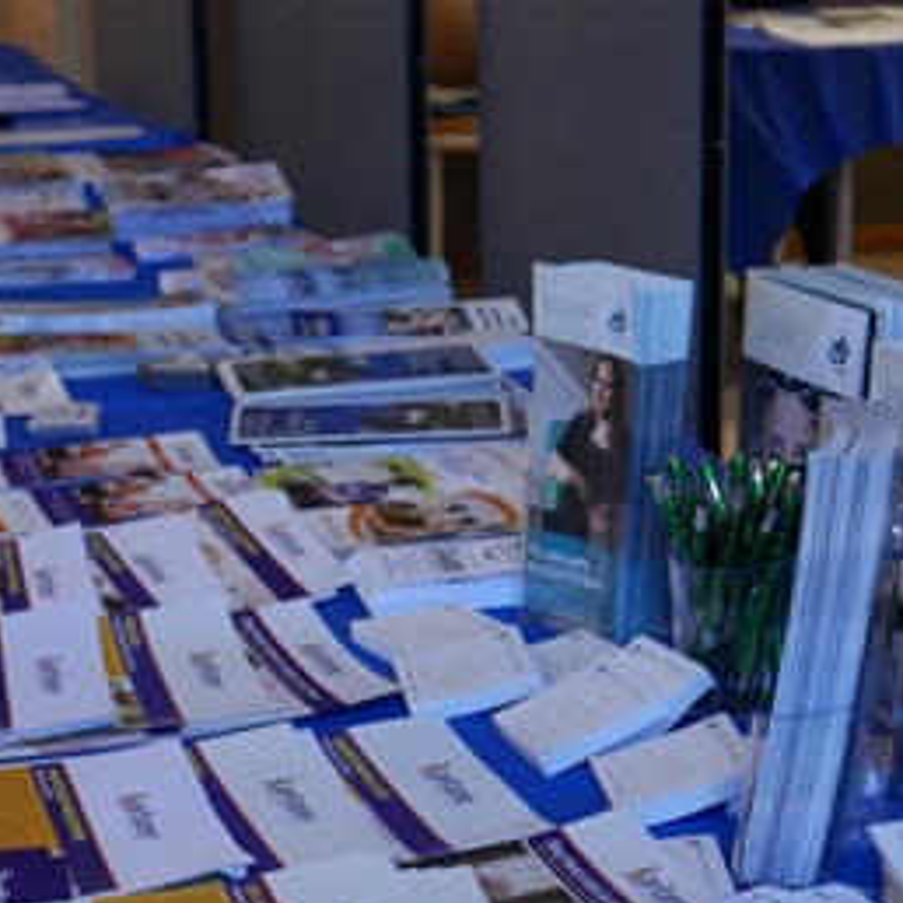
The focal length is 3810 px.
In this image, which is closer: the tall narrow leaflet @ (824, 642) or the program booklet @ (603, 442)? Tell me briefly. The tall narrow leaflet, I think.
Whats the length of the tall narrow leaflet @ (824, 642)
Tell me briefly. My estimate is 0.21 metres.
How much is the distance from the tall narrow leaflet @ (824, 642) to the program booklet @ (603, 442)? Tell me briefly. Somewhere around 0.36 metres.
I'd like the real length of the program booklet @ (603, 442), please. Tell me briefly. 0.19 metres or so.
